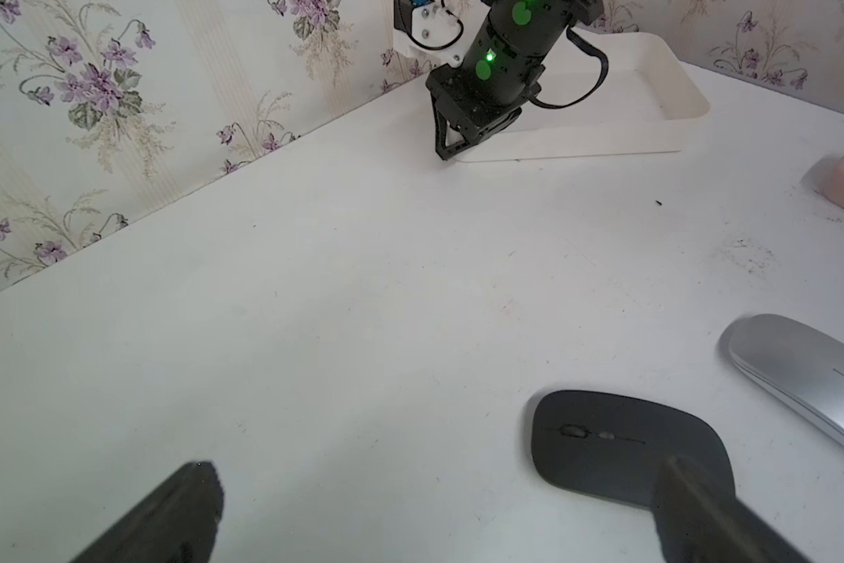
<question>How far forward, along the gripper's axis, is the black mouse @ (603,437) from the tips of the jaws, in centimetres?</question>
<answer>About 12.4 centimetres along the axis.</answer>
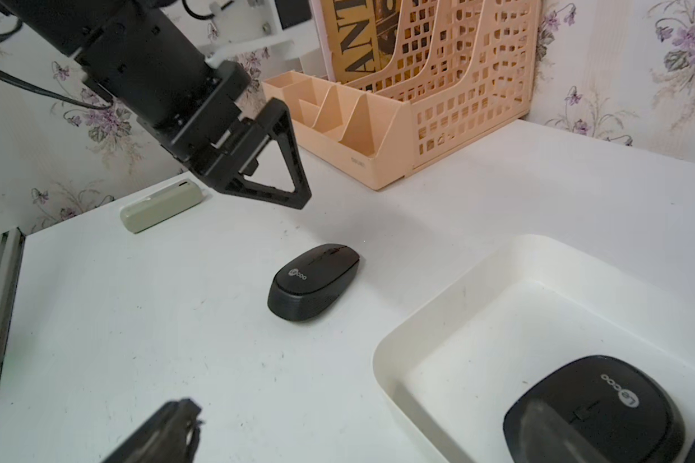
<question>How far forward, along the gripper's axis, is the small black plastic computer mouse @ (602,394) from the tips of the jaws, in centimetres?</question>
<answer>About 8.9 centimetres along the axis.</answer>
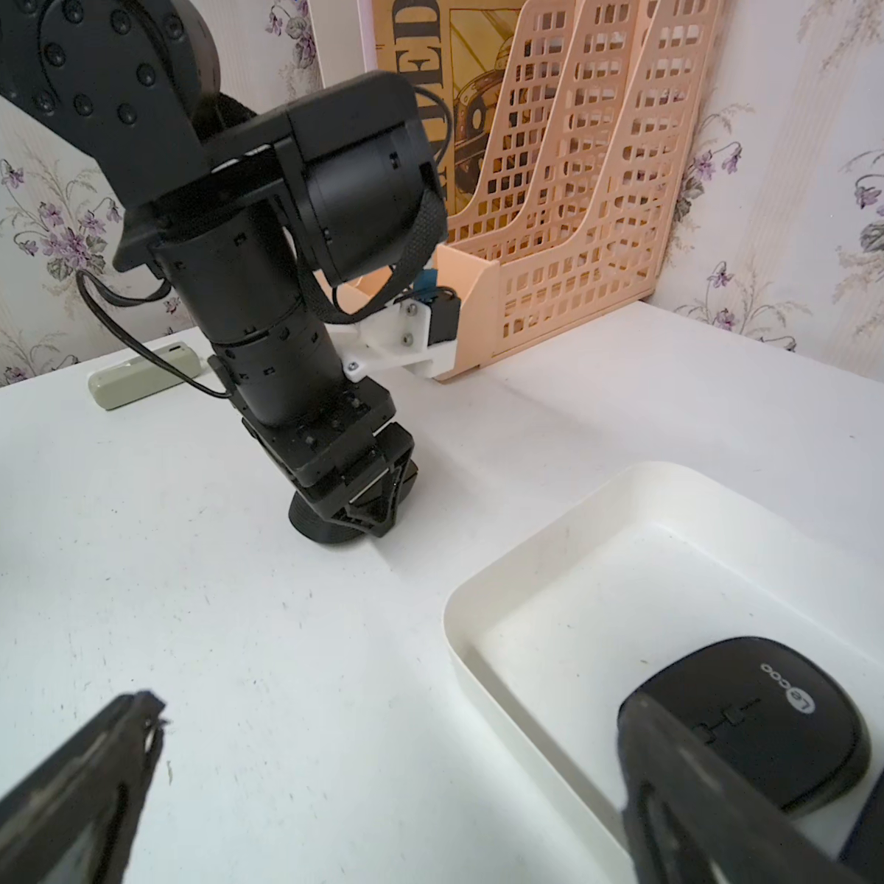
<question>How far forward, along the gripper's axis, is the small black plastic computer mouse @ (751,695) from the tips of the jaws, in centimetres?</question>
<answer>About 8.1 centimetres along the axis.</answer>
